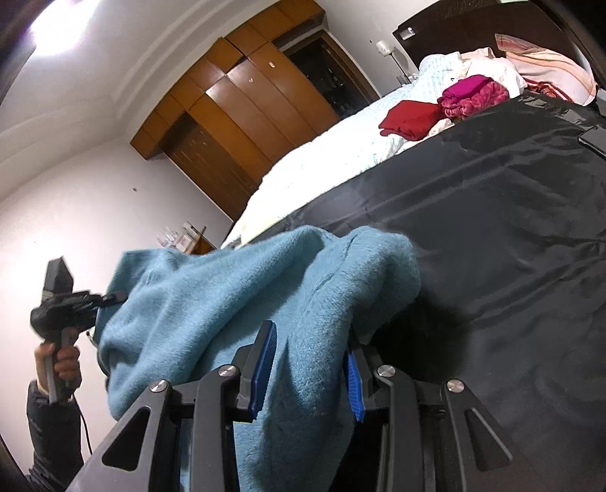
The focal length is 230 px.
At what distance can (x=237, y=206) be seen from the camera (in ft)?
12.86

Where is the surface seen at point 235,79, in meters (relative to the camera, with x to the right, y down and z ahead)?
(-0.945, -2.476, 2.228)

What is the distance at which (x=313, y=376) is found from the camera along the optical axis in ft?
0.28

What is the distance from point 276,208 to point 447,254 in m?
0.99

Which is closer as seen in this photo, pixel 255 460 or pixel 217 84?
pixel 255 460

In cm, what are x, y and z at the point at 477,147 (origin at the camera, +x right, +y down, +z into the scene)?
(23.3, -16.1, 22.2)

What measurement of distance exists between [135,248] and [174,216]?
0.95 metres

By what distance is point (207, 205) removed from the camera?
3676 millimetres

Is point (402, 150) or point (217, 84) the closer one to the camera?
point (402, 150)

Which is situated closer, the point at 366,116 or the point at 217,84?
the point at 366,116

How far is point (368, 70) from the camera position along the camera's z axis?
8.071 feet

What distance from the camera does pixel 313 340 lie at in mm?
91

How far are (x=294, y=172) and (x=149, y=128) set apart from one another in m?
2.96

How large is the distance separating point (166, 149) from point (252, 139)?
173.5cm

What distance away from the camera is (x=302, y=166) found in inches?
52.89

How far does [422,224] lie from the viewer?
0.22 metres

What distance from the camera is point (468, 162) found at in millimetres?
218

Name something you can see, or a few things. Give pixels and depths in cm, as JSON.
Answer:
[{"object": "sweater", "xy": [212, 298], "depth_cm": 15.3}, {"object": "wooden wardrobe", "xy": [242, 110], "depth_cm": 252.9}]
